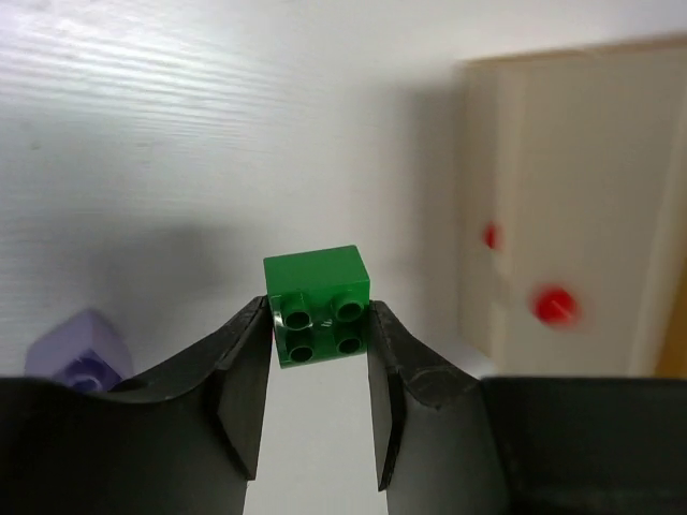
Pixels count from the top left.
**Question:** Tracing a straight line with your finger from the red knob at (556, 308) toward the purple lego at (82, 354), do you move left or right?
**Answer:** left

**Question:** If the image were rotated by four quarter turns, would the purple lego at (82, 354) sit on the left or right?
**Answer:** left

**Question:** If the red knob rolls and bumps the green lego at (318, 290), does the green lego at (318, 290) get pushed left or right as the camera sees it?
**Answer:** left

**Question:** Would a student be correct in claiming the camera is closer to the red knob than to the green lego at (318, 290)?
**Answer:** no

